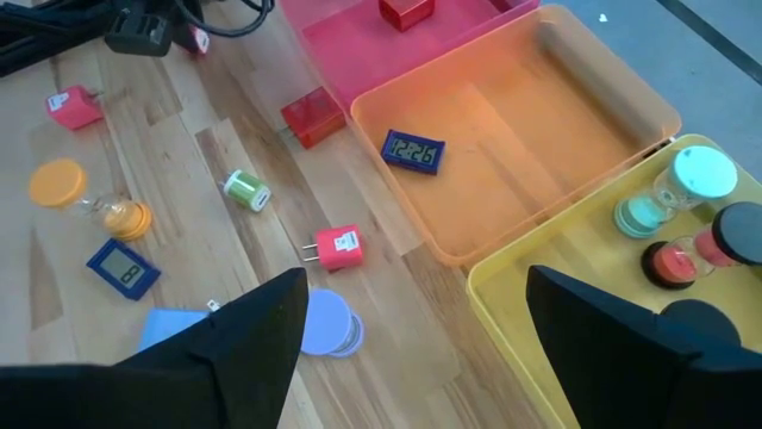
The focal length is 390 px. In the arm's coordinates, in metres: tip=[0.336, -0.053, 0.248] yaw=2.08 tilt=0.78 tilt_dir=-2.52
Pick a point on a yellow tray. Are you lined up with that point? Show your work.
Yellow tray: at (578, 243)
Where the gripper would land if it went straight down: (433, 350)
Error right in the picture ~ 0.145 m
Error up in the picture ~ 0.097 m
Picture right, in the arm's axes = (cos(yaw), sin(yaw)) = (cos(2.08), sin(2.08)) = (-0.487, 0.873)
Picture up, in the arm's axes = (-sin(yaw), cos(yaw)) = (-0.873, -0.487)
Move = error right * picture right + error up * picture up = 0.145 * (-0.487, 0.873) + 0.097 * (-0.873, -0.487) = (-0.155, 0.079) m
Target = tip + move = (0.336, -0.053) + (-0.155, 0.079) = (0.181, 0.026) m
Length of the move = sqrt((-0.155)**2 + 0.079**2) = 0.174 m
Lined up (within 0.02 m)? 0.174 >= 0.02, so no
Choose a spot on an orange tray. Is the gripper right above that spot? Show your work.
Orange tray: at (545, 117)
Where the gripper would land if it went straight down: (433, 350)
Error right in the picture ~ 0.136 m
Error up in the picture ~ 0.242 m
Picture right, in the arm's axes = (cos(yaw), sin(yaw)) = (cos(2.08), sin(2.08)) = (-0.487, 0.873)
Picture up, in the arm's axes = (-sin(yaw), cos(yaw)) = (-0.873, -0.487)
Move = error right * picture right + error up * picture up = 0.136 * (-0.487, 0.873) + 0.242 * (-0.873, -0.487) = (-0.277, 0.001) m
Target = tip + move = (0.336, -0.053) + (-0.277, 0.001) = (0.059, -0.052) m
Length of the move = sqrt((-0.277)**2 + 0.001**2) = 0.277 m
Lined up (within 0.02 m)? 0.277 >= 0.02, so no
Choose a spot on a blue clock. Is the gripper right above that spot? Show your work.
Blue clock: at (413, 153)
Where the gripper would land if it went straight down: (433, 350)
Error right in the picture ~ -0.011 m
Error up in the picture ~ 0.194 m
Picture right, in the arm's axes = (cos(yaw), sin(yaw)) = (cos(2.08), sin(2.08)) = (-0.487, 0.873)
Picture up, in the arm's axes = (-sin(yaw), cos(yaw)) = (-0.873, -0.487)
Move = error right * picture right + error up * picture up = -0.011 * (-0.487, 0.873) + 0.194 * (-0.873, -0.487) = (-0.164, -0.104) m
Target = tip + move = (0.336, -0.053) + (-0.164, -0.104) = (0.172, -0.157) m
Length of the move = sqrt((-0.164)**2 + (-0.104)**2) = 0.194 m
Lined up (within 0.02 m)? 0.194 >= 0.02, so no
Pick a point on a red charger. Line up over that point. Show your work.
Red charger: at (337, 240)
Where the gripper would land if it went straight down: (433, 350)
Error right in the picture ~ -0.083 m
Error up in the picture ~ 0.093 m
Picture right, in the arm's axes = (cos(yaw), sin(yaw)) = (cos(2.08), sin(2.08)) = (-0.487, 0.873)
Picture up, in the arm's axes = (-sin(yaw), cos(yaw)) = (-0.873, -0.487)
Move = error right * picture right + error up * picture up = -0.083 * (-0.487, 0.873) + 0.093 * (-0.873, -0.487) = (-0.041, -0.118) m
Target = tip + move = (0.336, -0.053) + (-0.041, -0.118) = (0.295, -0.171) m
Length of the move = sqrt((-0.041)**2 + (-0.118)**2) = 0.125 m
Already lined up (within 0.02 m)? 0.125 >= 0.02, so no
